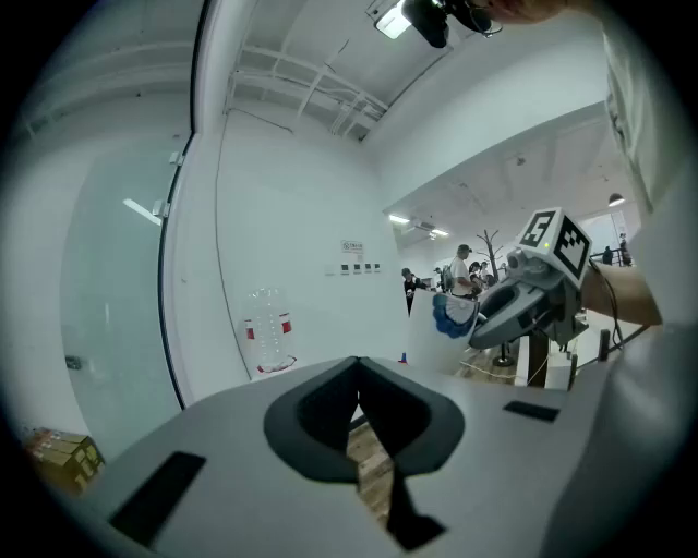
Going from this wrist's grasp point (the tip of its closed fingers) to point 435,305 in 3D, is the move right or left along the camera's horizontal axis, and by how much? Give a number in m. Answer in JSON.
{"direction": "right", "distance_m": 0.075}

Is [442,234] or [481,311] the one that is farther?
[442,234]

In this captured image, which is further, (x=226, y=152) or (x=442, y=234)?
(x=442, y=234)

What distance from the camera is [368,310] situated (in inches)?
59.54

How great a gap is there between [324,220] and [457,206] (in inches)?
211.23

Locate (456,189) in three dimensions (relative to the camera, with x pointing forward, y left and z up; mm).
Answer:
(3659, -2829, 2411)

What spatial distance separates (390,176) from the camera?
1762 mm

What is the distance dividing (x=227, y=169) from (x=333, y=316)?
1.439 meters

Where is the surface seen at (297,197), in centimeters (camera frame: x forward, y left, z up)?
(127.1, 45.4, 68.3)

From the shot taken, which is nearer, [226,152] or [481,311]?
[481,311]

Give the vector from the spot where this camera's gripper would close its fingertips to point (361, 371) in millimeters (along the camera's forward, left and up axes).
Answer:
(-9, 1, -8)

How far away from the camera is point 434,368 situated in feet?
0.493

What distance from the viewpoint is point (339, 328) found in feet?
4.293

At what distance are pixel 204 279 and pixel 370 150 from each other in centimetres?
242.0

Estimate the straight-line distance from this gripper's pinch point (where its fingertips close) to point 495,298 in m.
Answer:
0.211

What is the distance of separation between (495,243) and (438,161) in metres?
5.369

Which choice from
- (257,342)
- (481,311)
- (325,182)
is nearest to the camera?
(481,311)

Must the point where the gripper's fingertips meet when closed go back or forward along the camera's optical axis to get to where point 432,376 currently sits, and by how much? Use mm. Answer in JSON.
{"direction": "back", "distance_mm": 37}

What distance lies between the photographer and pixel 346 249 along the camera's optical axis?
1.484 m

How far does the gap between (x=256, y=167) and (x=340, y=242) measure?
97.1cm

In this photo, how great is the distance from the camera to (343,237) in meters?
1.485

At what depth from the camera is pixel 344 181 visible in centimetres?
162.1

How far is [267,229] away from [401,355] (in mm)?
1781

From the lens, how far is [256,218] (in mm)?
1054

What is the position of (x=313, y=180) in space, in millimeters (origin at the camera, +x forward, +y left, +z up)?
(1392, 352, 925)

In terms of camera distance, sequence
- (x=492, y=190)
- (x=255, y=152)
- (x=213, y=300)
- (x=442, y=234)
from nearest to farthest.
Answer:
(x=213, y=300) < (x=255, y=152) < (x=492, y=190) < (x=442, y=234)

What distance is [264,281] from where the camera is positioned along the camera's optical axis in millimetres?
1032
